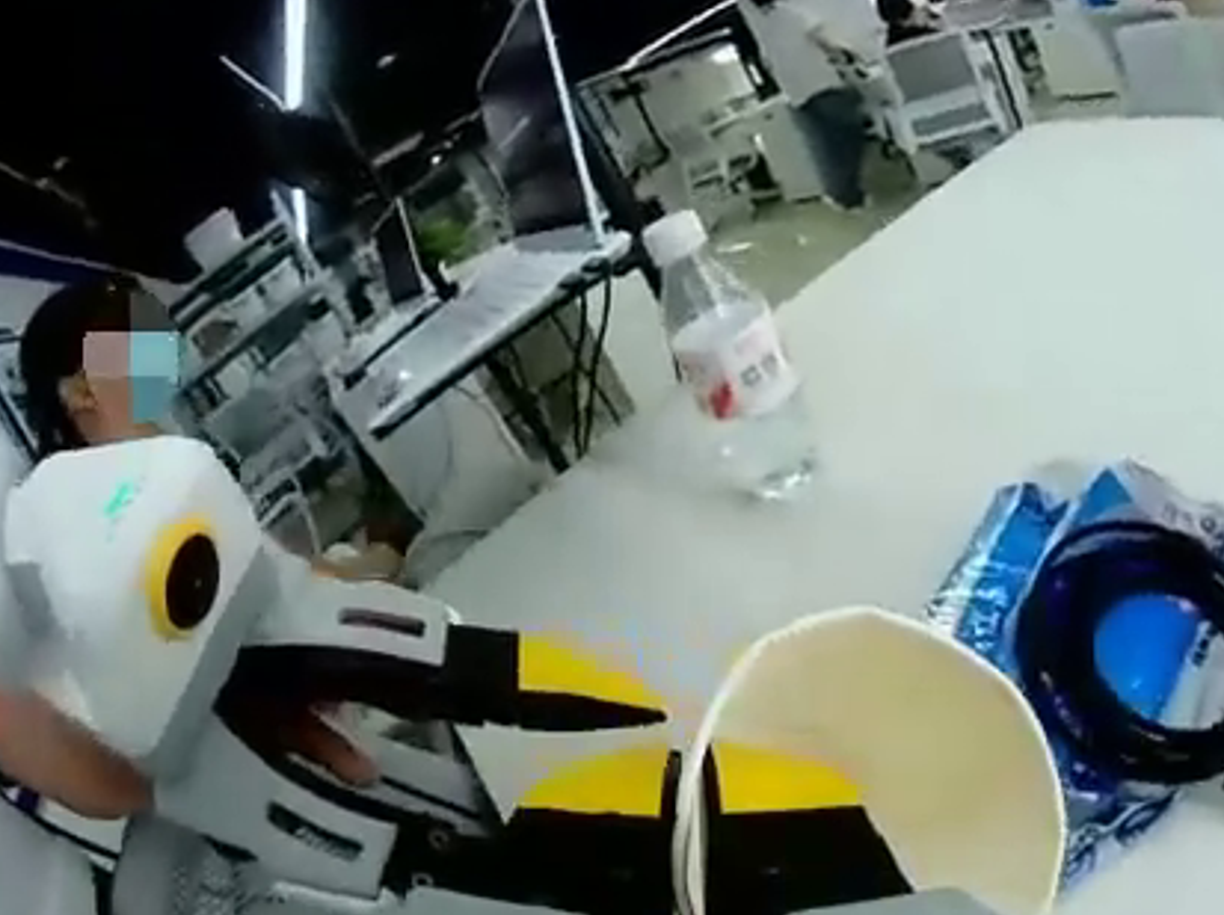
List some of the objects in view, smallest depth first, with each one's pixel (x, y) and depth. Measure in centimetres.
- clear plastic bottle: [724, 342], 32.3 cm
- black computer monitor: [395, 244], 134.6 cm
- white office chair: [938, 96], 225.8 cm
- white office chair: [715, 179], 443.5 cm

